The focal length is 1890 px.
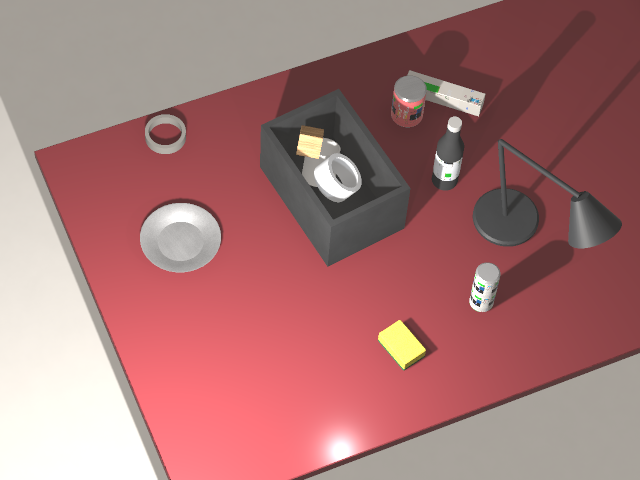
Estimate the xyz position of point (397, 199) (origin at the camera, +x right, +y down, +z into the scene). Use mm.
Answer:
(168, -88, 4093)

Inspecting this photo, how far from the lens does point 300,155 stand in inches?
163.86

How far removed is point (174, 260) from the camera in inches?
163.79

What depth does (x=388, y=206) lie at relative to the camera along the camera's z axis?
4.097 m

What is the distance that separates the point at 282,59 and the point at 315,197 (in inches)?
56.79

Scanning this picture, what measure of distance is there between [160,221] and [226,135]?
278mm

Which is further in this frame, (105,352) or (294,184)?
(105,352)

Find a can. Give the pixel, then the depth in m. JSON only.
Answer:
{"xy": [484, 287], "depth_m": 4.032}

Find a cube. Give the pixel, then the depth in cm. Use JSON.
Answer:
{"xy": [310, 142], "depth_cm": 414.6}

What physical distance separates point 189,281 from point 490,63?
91.8 centimetres

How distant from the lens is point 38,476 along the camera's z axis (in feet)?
15.590

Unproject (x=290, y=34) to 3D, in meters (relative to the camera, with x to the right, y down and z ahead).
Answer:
(-0.085, -0.595, 5.483)

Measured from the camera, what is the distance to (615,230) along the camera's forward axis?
12.855 ft

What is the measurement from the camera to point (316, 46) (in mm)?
5465

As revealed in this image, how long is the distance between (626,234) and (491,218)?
0.307m

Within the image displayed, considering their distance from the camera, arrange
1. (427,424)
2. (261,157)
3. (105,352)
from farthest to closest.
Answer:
(105,352) > (261,157) > (427,424)

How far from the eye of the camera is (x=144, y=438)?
481.6 cm

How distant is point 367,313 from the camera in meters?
4.117

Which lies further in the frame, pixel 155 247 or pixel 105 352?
pixel 105 352
